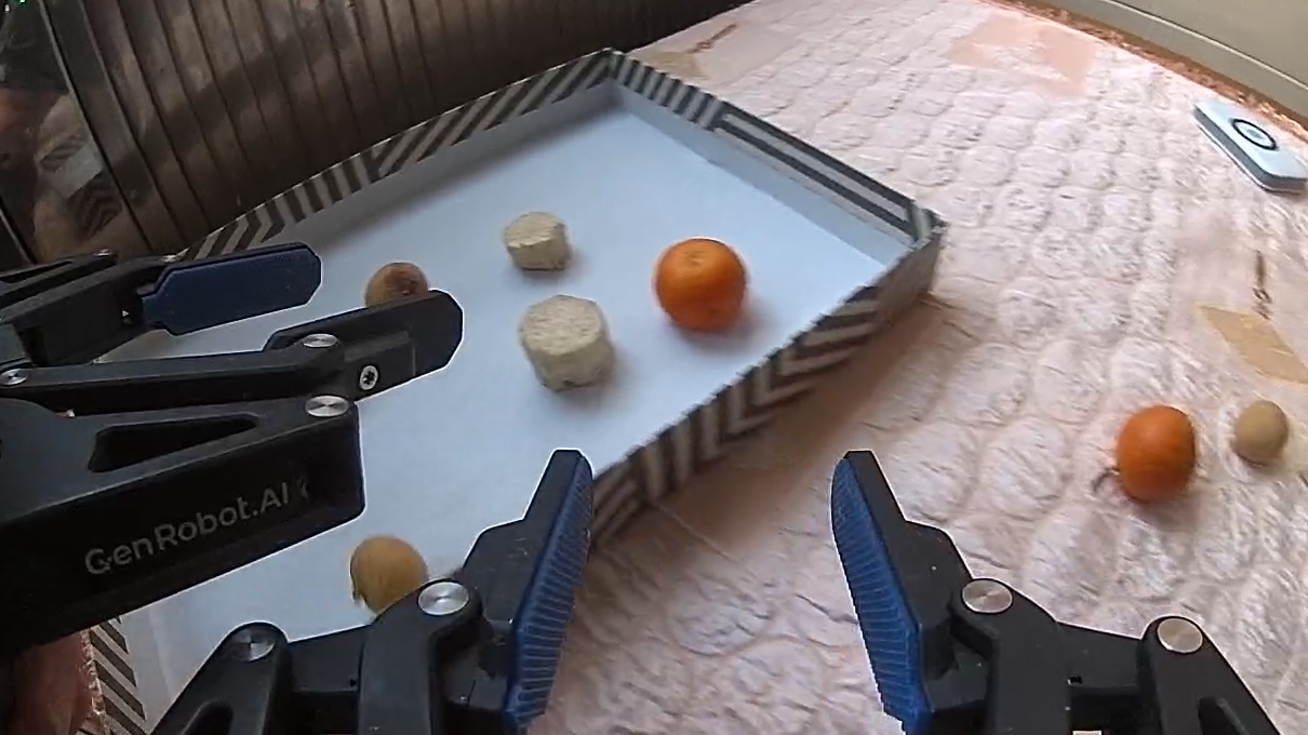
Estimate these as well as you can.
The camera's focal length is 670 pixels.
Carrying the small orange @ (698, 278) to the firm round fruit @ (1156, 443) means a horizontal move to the right in the frame.
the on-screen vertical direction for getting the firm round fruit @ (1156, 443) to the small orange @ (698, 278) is up
